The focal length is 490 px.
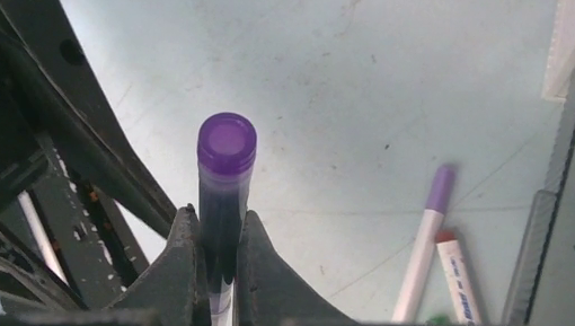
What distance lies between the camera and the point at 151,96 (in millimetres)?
433

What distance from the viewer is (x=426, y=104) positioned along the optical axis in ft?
1.198

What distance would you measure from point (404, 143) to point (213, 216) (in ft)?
0.905

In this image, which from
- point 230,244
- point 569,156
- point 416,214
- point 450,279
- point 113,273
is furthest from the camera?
point 113,273

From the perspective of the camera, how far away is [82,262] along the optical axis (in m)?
0.408

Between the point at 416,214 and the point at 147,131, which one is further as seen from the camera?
the point at 147,131

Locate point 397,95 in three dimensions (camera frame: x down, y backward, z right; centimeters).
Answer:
(-5.0, -37.2, 8.0)

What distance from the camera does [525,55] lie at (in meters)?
0.356

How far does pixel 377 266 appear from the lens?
0.347 metres

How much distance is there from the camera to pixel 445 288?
33.1 centimetres

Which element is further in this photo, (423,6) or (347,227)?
(423,6)

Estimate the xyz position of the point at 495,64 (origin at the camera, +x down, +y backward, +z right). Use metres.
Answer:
(-0.069, -0.359, 0.144)

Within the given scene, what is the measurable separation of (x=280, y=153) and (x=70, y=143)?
8.79 inches

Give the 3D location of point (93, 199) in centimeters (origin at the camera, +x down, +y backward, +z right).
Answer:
(3.3, -42.8, -17.9)

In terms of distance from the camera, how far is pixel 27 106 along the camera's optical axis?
0.177 metres

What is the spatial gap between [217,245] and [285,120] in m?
0.287

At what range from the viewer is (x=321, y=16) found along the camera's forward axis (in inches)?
15.96

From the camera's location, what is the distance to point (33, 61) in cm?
14.8

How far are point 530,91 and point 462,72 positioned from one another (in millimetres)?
45

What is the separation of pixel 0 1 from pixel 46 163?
0.078 metres

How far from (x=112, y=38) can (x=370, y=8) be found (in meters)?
0.247

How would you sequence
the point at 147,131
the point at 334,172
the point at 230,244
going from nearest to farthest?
the point at 230,244 < the point at 334,172 < the point at 147,131

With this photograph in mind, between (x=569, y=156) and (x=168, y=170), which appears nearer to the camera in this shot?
(x=569, y=156)
